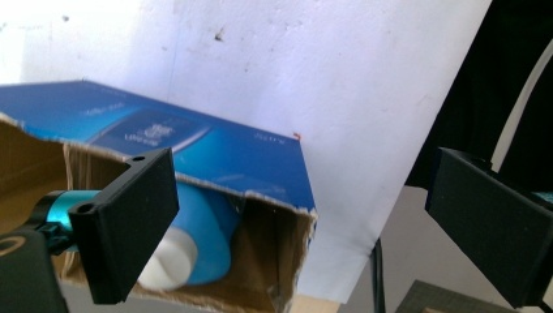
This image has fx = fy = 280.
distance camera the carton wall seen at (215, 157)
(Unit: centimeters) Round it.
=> 21
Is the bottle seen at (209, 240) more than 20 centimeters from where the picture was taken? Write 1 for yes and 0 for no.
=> 0
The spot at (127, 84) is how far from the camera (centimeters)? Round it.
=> 31
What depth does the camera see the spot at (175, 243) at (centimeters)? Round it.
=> 15
